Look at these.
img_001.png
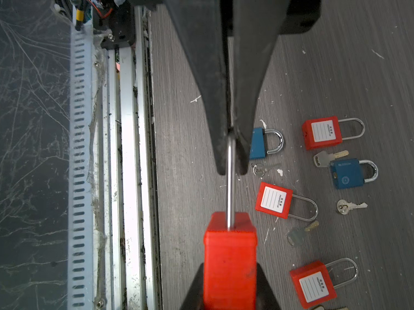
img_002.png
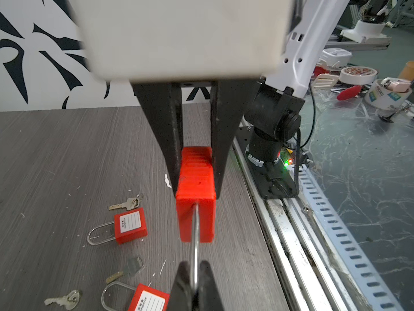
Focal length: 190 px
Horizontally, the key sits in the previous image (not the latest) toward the right.
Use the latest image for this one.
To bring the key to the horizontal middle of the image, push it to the right.
